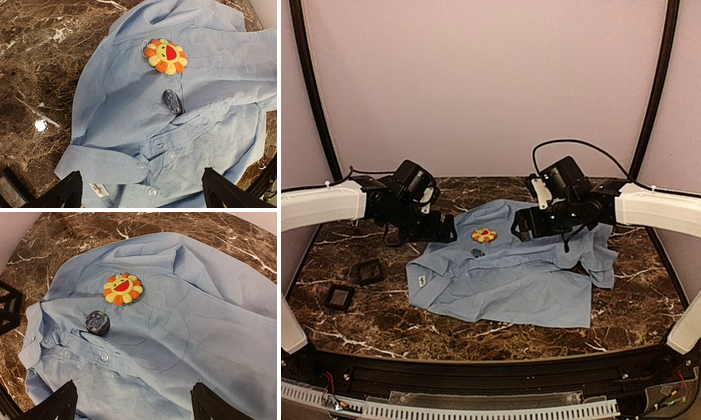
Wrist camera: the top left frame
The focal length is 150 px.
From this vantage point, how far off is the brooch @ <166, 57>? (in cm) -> around 21.9 cm
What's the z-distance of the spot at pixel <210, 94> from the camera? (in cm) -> around 24.0 cm
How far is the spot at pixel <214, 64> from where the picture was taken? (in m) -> around 0.247 m
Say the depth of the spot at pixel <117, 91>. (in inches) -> around 8.4 in
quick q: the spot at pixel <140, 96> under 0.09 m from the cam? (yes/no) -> no
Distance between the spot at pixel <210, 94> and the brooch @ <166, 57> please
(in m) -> around 0.104 m
